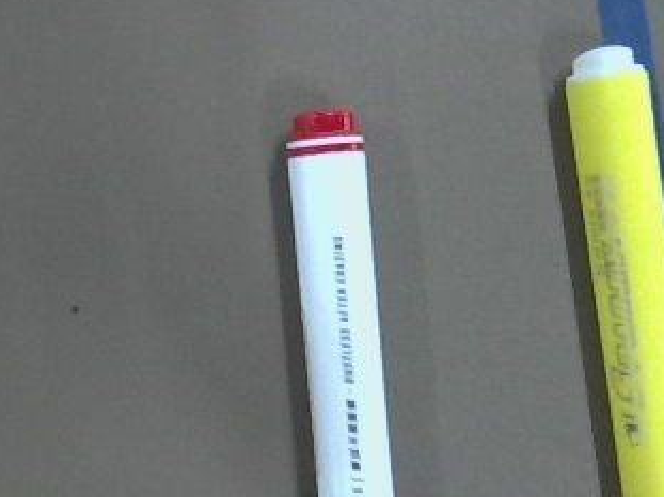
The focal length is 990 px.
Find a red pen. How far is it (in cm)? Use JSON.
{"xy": [329, 186], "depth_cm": 19.7}
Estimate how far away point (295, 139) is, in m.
0.20
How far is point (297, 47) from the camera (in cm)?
21.0
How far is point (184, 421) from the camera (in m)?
0.21
